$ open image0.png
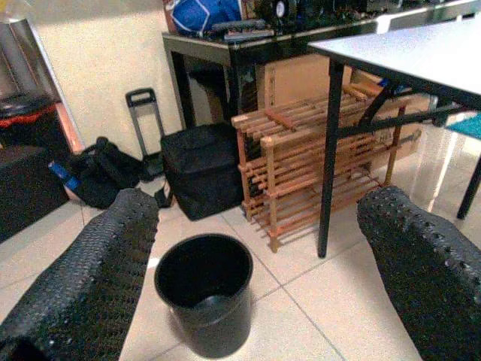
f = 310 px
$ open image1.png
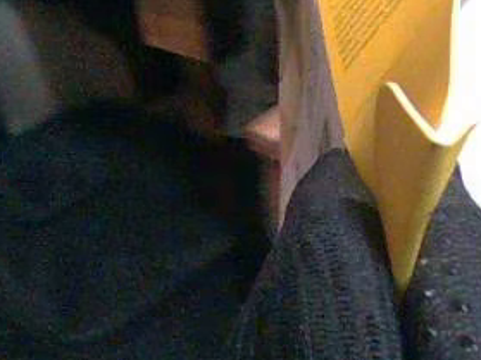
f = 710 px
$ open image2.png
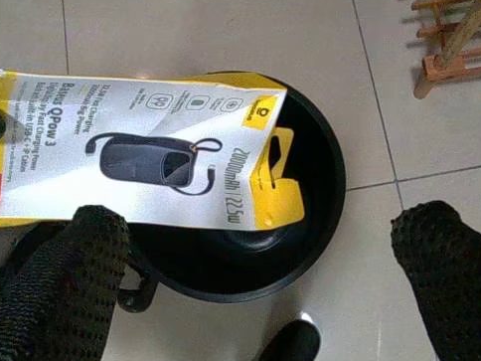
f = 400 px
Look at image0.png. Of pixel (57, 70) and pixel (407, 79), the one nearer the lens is pixel (407, 79).
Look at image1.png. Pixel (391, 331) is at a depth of 2.4 in.
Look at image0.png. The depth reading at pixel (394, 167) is 55.2 in.
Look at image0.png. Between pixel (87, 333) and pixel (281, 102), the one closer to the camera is pixel (87, 333).
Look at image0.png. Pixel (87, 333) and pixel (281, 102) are 43.5 in apart.
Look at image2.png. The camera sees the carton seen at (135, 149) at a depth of 8.5 in.
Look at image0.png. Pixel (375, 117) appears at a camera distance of 38.5 in.
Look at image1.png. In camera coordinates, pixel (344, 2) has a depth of 3.9 in.
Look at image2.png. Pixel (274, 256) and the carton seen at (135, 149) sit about 16.9 in from each other.
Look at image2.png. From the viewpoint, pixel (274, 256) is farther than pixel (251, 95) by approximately 15.2 in.
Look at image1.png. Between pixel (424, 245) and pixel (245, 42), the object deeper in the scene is pixel (245, 42).
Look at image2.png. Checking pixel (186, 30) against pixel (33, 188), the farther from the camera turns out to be pixel (186, 30).
